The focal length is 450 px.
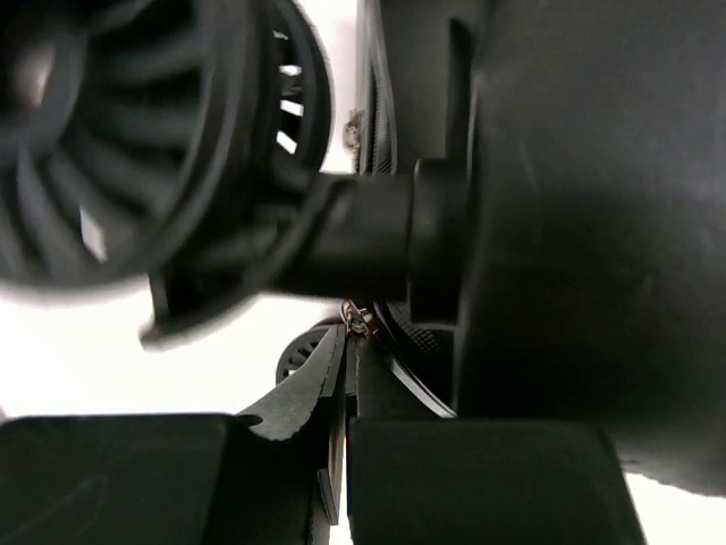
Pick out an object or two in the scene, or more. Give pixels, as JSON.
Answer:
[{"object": "large blurred wheel", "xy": [136, 136]}]

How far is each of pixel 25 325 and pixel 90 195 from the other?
0.27 m

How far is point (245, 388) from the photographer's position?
0.827 feet

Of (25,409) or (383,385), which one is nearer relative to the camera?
(383,385)

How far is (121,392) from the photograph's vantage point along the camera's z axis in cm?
26.5

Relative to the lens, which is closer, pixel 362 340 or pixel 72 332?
pixel 362 340

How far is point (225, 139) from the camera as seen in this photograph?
0.263 ft

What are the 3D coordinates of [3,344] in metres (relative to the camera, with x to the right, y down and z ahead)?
(-0.233, 0.044, 0.286)

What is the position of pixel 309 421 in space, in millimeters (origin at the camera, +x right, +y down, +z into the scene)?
(-9, 24, 72)

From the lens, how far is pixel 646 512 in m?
0.20

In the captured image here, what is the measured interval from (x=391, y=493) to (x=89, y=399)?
29.7 centimetres

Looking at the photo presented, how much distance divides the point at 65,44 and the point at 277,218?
4.8cm

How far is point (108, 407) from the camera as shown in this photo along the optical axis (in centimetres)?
26.4

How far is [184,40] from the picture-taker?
0.08 meters

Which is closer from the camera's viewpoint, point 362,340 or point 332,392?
point 332,392

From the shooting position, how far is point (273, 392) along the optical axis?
0.295 ft

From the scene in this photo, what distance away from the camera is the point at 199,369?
25.9 cm

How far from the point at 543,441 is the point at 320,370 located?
0.240ft
